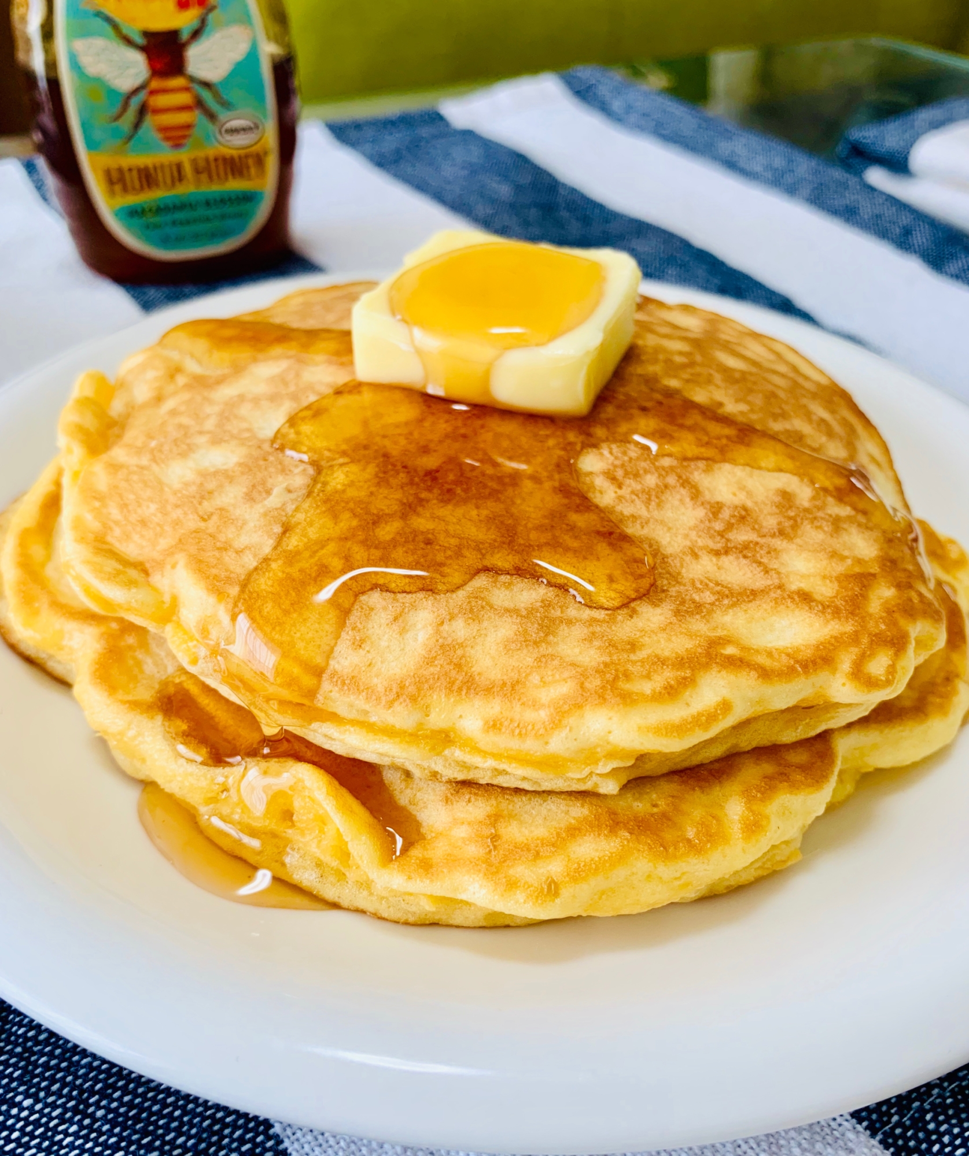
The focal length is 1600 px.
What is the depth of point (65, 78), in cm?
37.2
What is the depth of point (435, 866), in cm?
23.5
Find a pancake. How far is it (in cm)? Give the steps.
Location: (490, 632)
Opposite edges: (67, 500), (935, 597)
Apparent size = sqrt((935 - 67)^2 + (597 - 500)^2) = 873 px
True size ≈ 14.1 cm
Depth = focal length * true size / apparent size = 1600 * 14.1 / 873 = 25.8 cm
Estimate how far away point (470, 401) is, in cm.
27.9
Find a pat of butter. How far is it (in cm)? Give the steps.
Location: (498, 322)
Opposite edges: (353, 327), (630, 318)
Apparent size = sqrt((630 - 353)^2 + (327 - 318)^2) = 277 px
True size ≈ 4.9 cm
Depth = focal length * true size / apparent size = 1600 * 4.9 / 277 = 28.3 cm
